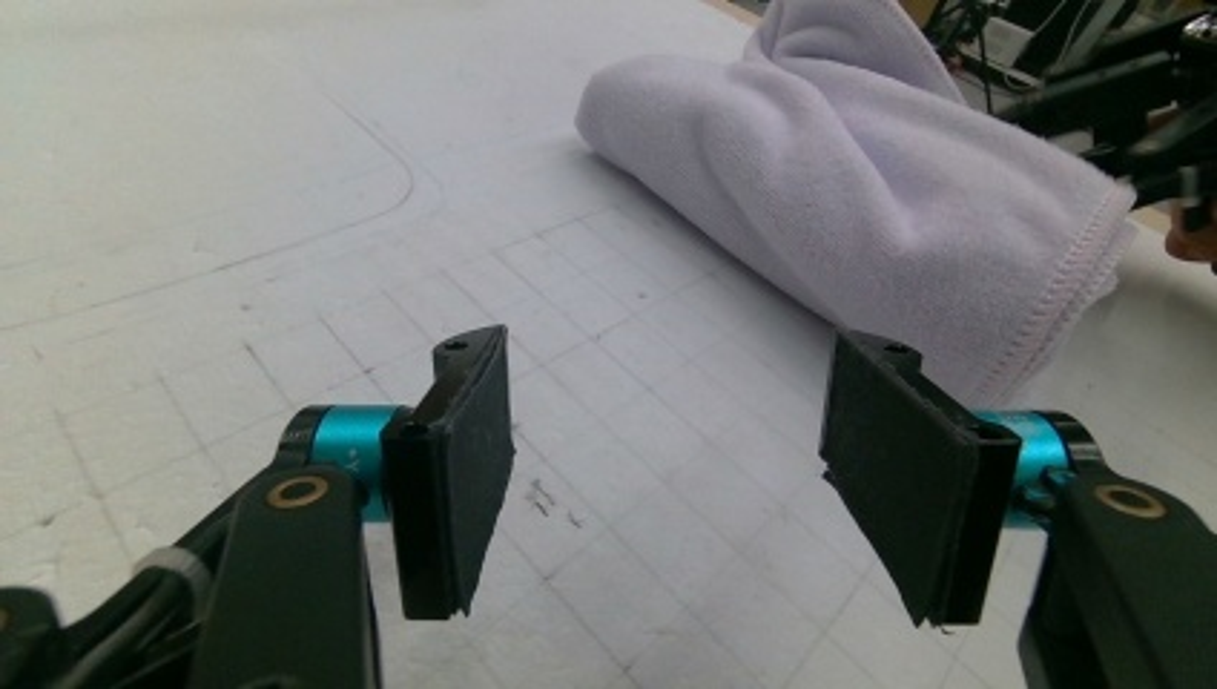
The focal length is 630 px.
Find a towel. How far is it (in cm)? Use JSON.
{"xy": [928, 222], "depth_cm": 18.8}
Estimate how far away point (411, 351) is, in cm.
16.8
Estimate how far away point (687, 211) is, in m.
0.237
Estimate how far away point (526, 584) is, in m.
0.131
